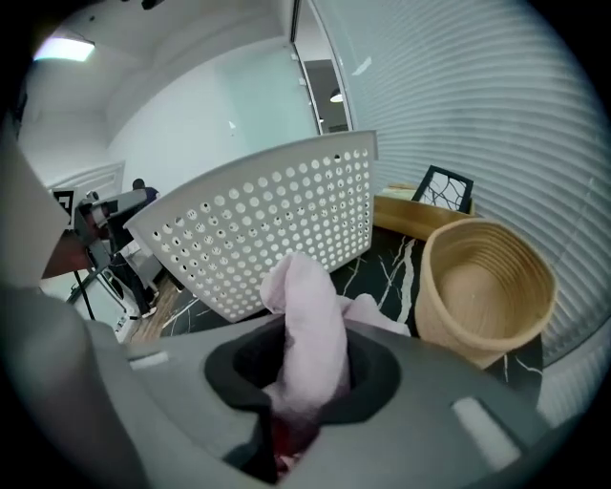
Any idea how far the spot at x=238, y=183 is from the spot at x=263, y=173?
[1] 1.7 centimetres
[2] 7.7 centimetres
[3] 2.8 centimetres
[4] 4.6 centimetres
3
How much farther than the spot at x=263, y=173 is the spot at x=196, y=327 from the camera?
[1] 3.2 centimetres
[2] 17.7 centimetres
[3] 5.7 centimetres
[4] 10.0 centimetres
4
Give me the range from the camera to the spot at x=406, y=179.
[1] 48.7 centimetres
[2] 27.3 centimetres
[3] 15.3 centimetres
1
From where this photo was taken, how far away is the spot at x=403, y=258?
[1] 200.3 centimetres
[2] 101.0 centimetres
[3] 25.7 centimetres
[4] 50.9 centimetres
3
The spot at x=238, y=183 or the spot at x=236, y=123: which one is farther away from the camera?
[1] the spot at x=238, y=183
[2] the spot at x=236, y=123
2
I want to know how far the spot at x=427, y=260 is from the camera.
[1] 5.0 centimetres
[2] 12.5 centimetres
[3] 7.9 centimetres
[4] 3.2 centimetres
2
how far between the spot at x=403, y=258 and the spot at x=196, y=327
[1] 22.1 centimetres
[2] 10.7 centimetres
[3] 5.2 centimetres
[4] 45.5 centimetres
4
